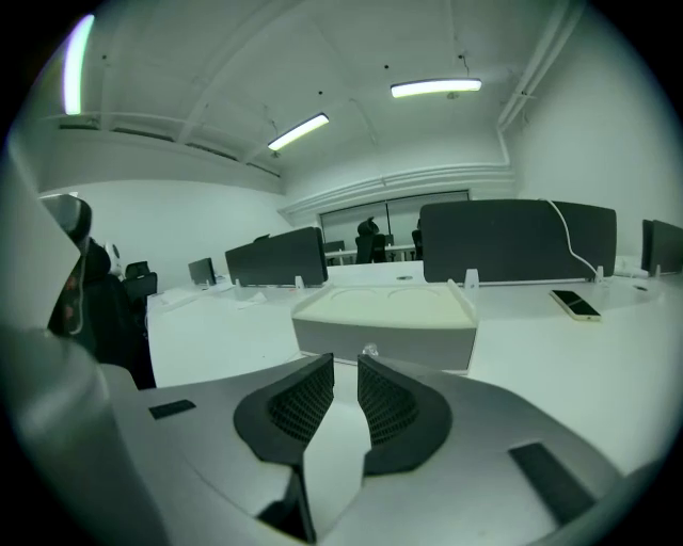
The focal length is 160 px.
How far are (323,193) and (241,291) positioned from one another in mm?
2980

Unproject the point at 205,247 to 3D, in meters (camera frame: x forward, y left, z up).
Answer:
(2.232, 2.391, 0.479)

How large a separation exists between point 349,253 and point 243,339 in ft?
10.786

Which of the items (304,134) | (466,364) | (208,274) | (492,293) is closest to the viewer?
(466,364)

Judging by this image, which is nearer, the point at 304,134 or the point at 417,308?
the point at 417,308

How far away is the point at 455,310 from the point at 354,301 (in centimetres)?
14.3

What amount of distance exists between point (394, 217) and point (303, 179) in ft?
7.928

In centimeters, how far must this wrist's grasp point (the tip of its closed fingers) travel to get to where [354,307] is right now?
12.3

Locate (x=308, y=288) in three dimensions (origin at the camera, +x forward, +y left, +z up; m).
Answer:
(0.695, 0.158, -0.056)

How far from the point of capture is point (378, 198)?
10.874 feet

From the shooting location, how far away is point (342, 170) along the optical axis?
125.85 inches

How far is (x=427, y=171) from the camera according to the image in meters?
2.299

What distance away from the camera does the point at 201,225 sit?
2154 millimetres

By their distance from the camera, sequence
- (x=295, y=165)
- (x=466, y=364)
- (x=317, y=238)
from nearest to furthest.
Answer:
(x=466, y=364), (x=317, y=238), (x=295, y=165)

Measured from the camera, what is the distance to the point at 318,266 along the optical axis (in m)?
0.634

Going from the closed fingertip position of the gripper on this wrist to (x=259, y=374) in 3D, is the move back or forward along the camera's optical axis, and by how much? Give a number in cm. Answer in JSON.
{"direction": "back", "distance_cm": 3.9}

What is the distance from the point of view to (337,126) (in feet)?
8.094

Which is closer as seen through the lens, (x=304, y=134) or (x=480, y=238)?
(x=480, y=238)

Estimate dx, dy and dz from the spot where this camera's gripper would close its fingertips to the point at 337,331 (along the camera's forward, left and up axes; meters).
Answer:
(0.095, 0.002, -0.019)

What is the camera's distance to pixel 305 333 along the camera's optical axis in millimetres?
226

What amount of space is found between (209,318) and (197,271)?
1.344m

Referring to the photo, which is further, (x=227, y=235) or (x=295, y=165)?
(x=295, y=165)

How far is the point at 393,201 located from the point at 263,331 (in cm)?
371.0

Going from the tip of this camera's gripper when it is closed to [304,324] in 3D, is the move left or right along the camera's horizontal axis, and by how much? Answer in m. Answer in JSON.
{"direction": "left", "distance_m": 0.051}

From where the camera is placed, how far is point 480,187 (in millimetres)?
2333

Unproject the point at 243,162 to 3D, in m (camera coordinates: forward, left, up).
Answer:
(2.784, 2.239, 2.513)

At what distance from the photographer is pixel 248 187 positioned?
297.6 centimetres
